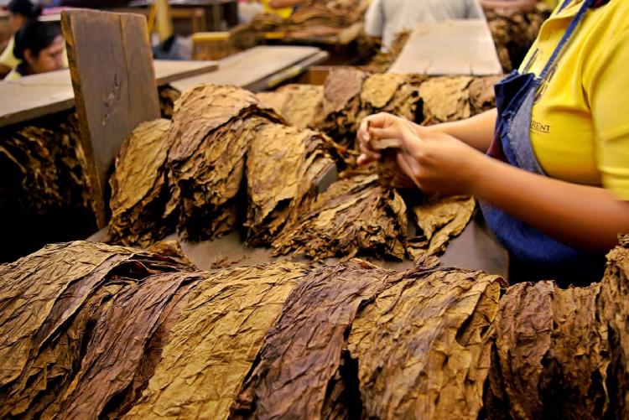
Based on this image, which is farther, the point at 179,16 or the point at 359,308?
the point at 179,16

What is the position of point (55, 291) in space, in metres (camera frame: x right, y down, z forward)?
(-0.43, 0.14, 0.83)

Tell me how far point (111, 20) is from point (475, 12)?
11.3ft

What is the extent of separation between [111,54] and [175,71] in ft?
2.62

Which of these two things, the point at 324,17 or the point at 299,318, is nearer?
the point at 299,318

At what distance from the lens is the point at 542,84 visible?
108cm

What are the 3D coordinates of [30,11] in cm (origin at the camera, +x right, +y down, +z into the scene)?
(-222, -156, 390)

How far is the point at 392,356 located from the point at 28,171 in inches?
62.2

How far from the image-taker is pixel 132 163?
1.49 meters

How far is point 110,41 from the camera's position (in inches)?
58.0

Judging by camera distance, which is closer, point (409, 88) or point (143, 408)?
point (143, 408)

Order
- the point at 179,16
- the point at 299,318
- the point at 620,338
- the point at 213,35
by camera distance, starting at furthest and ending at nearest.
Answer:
the point at 179,16 > the point at 213,35 > the point at 299,318 > the point at 620,338

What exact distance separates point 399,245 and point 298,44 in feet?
12.3

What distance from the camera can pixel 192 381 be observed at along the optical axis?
702 mm

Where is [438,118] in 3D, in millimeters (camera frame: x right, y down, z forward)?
(447, -330, 1798)

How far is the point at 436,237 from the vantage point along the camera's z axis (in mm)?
1303

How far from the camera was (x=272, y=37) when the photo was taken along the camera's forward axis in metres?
4.64

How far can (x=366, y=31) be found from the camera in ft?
14.5

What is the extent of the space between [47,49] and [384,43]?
8.61ft

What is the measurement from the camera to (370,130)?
133cm

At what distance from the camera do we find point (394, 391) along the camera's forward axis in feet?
2.01

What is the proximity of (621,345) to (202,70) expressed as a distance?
233cm

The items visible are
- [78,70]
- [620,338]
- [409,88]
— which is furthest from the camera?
[409,88]
